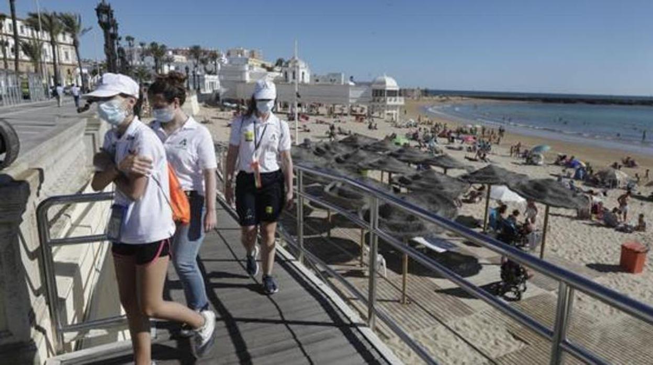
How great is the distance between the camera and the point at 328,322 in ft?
11.6

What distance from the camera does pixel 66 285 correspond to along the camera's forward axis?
347 centimetres

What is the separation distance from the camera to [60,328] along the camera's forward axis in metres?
3.05

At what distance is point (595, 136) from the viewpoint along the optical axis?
177 feet

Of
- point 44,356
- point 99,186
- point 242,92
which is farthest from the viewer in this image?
point 242,92

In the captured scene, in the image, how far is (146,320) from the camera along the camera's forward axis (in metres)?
2.58

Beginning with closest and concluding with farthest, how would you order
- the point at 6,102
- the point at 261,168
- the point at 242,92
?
the point at 261,168
the point at 6,102
the point at 242,92

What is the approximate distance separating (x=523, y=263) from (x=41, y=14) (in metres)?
63.9

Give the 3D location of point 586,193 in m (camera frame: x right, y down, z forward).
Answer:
(11.45, 0.50, 20.33)

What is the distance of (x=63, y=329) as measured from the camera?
306cm

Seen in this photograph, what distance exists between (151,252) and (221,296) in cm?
170

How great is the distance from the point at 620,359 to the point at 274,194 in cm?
689

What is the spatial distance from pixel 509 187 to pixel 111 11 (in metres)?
12.6

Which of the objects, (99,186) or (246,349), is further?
(246,349)

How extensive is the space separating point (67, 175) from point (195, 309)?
425cm

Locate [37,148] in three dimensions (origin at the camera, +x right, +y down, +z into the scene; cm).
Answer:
(-292, -34, 467)

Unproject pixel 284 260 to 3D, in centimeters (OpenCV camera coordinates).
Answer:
(-44, 82, 487)

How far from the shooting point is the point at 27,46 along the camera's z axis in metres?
56.9

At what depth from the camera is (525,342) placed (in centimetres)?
777

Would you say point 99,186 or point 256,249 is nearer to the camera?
point 99,186

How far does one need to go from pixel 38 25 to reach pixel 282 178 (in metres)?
62.3

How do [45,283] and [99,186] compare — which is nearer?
[99,186]

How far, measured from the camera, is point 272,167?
148 inches
